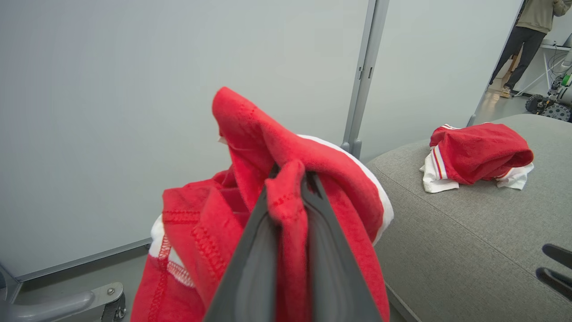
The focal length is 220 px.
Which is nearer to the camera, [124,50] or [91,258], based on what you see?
[124,50]

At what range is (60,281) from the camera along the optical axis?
51.5 centimetres

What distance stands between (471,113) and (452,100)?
309 mm

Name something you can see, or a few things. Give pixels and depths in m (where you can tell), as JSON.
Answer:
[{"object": "wheeled machine", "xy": [551, 108]}, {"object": "red cloth", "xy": [250, 129], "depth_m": 0.094}]

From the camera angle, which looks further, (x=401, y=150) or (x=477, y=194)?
(x=401, y=150)

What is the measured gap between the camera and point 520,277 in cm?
27.9

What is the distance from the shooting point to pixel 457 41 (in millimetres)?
851

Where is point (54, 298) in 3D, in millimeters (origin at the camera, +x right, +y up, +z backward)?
(-477, -301, -405)

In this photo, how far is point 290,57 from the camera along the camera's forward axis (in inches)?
21.59

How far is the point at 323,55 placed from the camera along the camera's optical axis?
23.41 inches

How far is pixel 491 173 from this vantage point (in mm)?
380

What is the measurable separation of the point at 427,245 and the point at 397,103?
2.025ft

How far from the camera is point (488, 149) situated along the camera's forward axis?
1.161ft

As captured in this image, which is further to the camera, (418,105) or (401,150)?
(418,105)

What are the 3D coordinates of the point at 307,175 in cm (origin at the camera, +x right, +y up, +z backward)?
(0.9, -1.0, -9.2)

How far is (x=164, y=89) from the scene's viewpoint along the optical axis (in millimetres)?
441

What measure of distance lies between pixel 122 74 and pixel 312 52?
43.1cm

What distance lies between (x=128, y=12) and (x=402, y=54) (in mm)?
776
